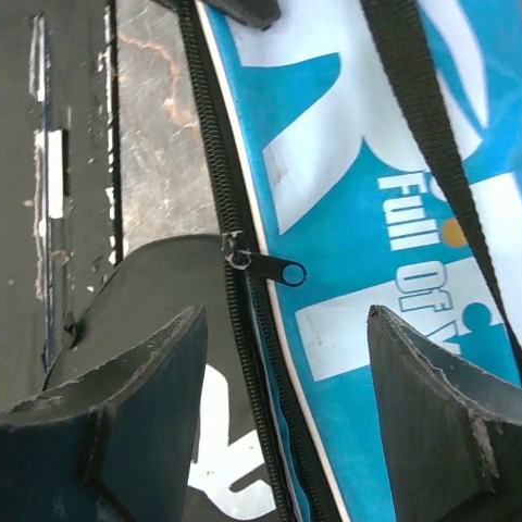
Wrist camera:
If the black strap at 405,24 slid a bit rightward in the camera's view, would the room between it and the gripper become smaller or larger? Format: JSON -> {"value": "larger"}
In the camera's view, shifting the gripper which way, left or right, would widen the sideways gap to the black strap at 405,24? Format: JSON -> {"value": "left"}
